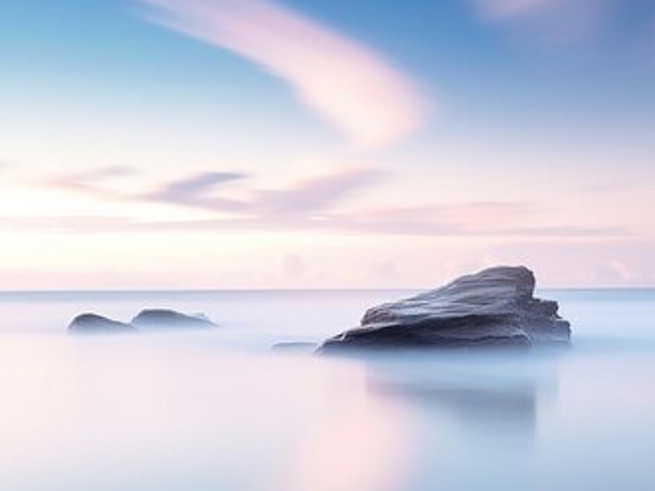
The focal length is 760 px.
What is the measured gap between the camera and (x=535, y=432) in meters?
15.5

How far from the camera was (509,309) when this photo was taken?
29.0m

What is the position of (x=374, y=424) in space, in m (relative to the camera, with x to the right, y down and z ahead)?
(1.05, 3.90, 16.29)

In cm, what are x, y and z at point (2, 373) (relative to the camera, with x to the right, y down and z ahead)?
(-1189, 469, 2763)

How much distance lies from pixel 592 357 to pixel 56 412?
844 inches

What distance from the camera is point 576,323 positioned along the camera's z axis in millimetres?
60448

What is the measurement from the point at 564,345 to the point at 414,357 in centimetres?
1038

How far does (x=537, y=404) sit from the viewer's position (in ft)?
61.2

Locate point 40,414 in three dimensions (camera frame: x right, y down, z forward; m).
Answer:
(-7.01, 4.15, 18.39)

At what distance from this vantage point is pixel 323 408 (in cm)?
1844

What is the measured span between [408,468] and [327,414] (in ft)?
18.0

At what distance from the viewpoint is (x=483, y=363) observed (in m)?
26.6

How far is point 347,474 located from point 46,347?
29.5m

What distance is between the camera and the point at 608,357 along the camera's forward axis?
102 ft

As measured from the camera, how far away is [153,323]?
154 feet

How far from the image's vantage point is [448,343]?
1136 inches

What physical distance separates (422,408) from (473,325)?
11183 millimetres
